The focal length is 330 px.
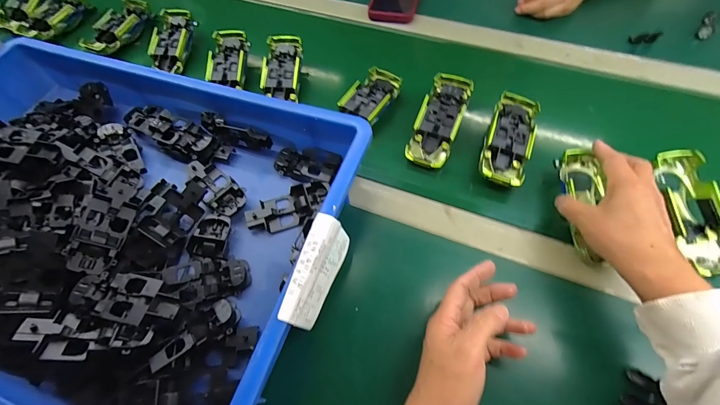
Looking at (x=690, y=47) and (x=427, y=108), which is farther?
(x=690, y=47)

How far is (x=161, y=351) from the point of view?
301mm

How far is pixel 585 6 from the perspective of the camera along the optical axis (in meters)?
0.589

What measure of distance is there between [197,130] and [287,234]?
194mm

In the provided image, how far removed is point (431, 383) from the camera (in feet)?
0.824

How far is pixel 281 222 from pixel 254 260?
0.052 meters

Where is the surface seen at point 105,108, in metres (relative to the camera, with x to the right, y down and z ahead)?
(-0.360, -0.133, 0.471)

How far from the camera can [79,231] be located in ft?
1.113

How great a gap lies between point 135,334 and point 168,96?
1.001ft

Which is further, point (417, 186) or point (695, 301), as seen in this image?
point (417, 186)

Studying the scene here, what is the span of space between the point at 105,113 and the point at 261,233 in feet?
0.986

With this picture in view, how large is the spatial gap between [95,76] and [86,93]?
0.028 m

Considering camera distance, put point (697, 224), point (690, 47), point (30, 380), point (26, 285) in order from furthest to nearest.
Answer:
1. point (690, 47)
2. point (697, 224)
3. point (26, 285)
4. point (30, 380)

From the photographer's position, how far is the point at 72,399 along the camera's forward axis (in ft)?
0.961

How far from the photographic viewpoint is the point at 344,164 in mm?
342

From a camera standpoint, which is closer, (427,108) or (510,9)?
(427,108)

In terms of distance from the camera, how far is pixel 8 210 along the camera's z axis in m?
0.335

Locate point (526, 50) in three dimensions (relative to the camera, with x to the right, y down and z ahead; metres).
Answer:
(0.271, -0.247, 0.542)

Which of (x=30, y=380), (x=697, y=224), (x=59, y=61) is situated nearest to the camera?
(x=30, y=380)

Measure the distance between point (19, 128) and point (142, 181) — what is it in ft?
0.487

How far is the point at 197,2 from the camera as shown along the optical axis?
86.5cm

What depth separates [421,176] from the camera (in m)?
0.451

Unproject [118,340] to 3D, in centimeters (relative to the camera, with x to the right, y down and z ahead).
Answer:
(-21.2, 12.1, 29.2)
